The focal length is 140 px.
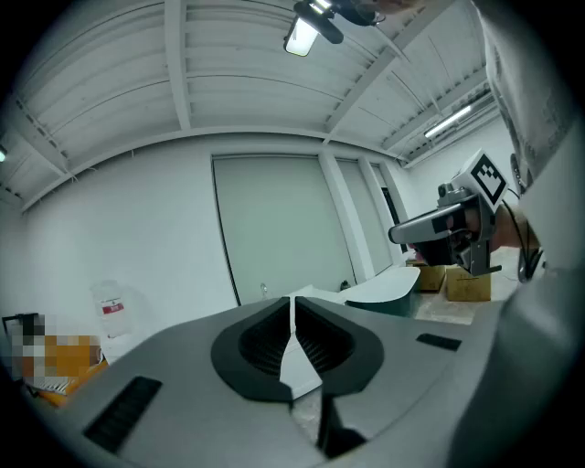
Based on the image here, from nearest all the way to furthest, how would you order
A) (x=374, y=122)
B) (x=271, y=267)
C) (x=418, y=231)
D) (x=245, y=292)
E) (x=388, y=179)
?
(x=418, y=231) < (x=245, y=292) < (x=271, y=267) < (x=374, y=122) < (x=388, y=179)

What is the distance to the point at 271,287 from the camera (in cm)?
132.4

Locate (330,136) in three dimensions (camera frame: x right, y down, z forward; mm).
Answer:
(574, -1415, 1742)

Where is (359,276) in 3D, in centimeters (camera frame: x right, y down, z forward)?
(91.8, 59.0, 169.4)

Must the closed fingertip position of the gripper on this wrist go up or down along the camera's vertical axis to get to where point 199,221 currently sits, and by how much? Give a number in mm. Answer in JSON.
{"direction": "up", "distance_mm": 152}

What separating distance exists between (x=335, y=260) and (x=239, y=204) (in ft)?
4.343

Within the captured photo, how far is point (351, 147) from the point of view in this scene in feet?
7.014

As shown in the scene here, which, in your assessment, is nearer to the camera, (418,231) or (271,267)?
(418,231)

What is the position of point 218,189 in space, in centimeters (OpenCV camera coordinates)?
(-78.2, -46.0, 133.2)

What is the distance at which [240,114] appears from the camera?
1.213m

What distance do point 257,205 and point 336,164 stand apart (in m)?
1.350

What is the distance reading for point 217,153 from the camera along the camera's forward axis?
1.346 m

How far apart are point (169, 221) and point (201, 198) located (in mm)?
357

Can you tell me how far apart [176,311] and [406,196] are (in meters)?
4.252

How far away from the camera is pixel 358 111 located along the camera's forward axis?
1478mm

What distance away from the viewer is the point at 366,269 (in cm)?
164.6

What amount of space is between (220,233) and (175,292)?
0.651 meters

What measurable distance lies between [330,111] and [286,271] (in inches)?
83.98

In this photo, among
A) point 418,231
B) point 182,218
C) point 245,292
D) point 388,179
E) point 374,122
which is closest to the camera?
point 418,231

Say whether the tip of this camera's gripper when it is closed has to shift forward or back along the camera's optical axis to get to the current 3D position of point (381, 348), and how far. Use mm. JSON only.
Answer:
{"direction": "back", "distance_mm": 67}

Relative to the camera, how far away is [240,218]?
4.462ft

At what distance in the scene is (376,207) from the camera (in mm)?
2241

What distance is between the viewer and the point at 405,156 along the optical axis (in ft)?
9.437

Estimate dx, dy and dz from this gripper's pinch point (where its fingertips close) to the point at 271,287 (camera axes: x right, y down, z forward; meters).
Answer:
(-0.212, 0.498, 1.210)

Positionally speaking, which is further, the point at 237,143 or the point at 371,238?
the point at 371,238

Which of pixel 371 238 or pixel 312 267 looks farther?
pixel 371 238

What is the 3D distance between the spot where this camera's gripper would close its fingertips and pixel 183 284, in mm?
1277
